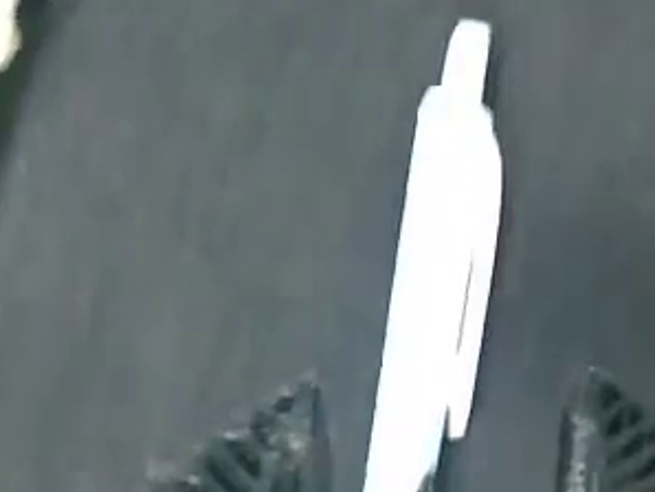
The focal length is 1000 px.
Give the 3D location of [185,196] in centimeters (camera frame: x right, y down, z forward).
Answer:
(-2.2, -0.8, 15.5)

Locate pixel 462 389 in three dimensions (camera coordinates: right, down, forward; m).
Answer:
(0.022, 0.023, 0.158)

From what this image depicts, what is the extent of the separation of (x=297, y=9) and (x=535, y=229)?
4.9cm

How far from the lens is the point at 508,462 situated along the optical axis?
16.2 centimetres

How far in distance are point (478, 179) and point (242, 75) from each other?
3.9 centimetres

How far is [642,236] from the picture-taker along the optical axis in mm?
153

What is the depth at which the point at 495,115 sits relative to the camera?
0.495 ft

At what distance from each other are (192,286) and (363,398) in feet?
0.107

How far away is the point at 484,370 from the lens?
0.522 ft

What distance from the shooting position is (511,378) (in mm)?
159

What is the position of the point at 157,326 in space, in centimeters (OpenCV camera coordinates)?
(-2.7, 1.3, 15.9)

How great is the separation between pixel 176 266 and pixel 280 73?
0.111 feet

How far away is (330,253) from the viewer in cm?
15.7

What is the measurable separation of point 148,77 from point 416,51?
4.0 cm

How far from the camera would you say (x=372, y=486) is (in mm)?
160

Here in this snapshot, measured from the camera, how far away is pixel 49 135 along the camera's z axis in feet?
0.504

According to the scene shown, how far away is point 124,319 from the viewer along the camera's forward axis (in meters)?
0.159

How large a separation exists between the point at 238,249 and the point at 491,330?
1.66 inches
